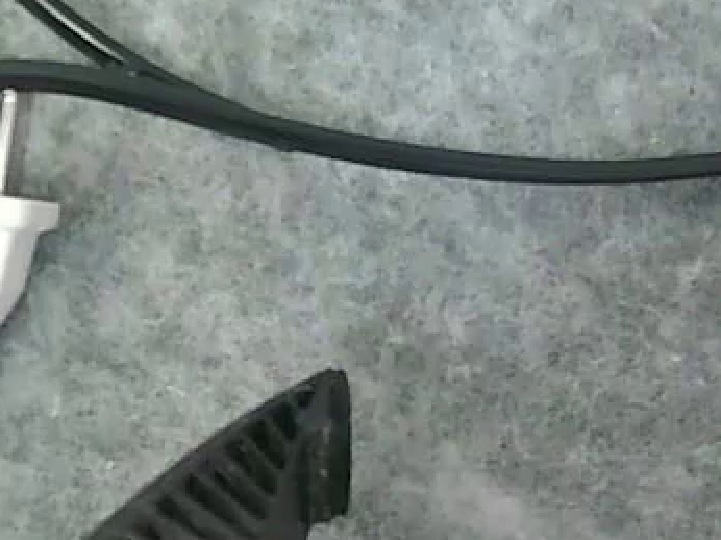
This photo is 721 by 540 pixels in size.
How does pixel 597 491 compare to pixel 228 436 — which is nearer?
pixel 228 436

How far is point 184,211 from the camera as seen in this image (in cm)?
13.3

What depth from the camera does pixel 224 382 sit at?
5.18 inches

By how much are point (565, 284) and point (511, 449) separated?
0.025 meters

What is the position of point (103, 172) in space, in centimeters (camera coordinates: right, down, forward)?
(-3.5, -1.3, 13.2)

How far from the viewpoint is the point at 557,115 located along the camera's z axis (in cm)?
13.7

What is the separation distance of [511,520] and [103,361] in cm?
6.1

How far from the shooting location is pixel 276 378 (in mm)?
133

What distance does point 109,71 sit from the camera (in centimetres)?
12.7

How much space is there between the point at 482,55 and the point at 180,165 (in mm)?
46

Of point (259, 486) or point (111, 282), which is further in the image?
point (111, 282)

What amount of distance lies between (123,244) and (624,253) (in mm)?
71

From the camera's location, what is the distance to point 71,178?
13.2 centimetres

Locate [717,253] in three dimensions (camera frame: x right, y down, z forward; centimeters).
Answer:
(5.4, -0.2, 13.8)

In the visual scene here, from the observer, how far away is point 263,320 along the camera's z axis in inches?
5.22

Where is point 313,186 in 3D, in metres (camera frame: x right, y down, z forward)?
(-0.007, -0.012, 0.134)

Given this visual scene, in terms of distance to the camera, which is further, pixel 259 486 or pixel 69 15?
pixel 69 15

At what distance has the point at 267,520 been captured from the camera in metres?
0.102

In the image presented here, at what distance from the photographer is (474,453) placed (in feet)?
0.438

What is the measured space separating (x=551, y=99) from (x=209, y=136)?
0.164 feet

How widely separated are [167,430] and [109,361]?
1.2cm
